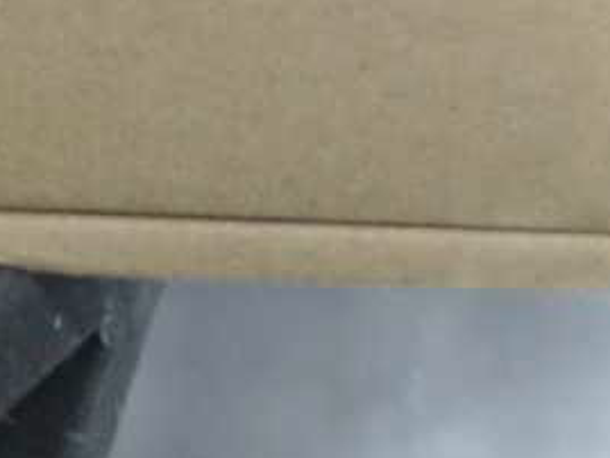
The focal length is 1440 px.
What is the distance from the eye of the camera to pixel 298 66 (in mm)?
118

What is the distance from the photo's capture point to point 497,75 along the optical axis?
0.117 metres

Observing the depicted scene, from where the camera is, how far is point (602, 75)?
0.117 metres

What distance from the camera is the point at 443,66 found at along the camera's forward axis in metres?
0.117

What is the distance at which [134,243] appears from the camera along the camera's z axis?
119 mm

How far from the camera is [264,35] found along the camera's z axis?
4.62 inches
